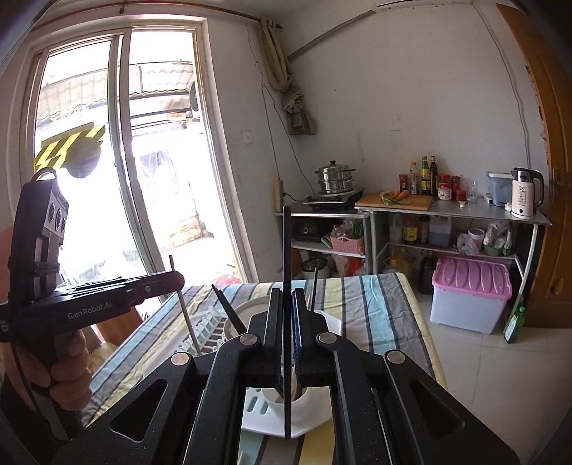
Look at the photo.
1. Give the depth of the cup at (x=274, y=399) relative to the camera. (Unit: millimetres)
239 millimetres from the camera.
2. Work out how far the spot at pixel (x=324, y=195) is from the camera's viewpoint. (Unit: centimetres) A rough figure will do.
Close to 144 centimetres.
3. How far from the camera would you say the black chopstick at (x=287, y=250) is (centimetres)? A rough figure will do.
Around 12 centimetres.
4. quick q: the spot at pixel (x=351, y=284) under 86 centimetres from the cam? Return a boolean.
True
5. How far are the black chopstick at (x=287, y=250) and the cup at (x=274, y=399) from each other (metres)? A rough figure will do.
Looks like 0.24 metres.
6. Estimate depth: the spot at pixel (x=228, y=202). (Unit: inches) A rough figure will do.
58 inches or so.
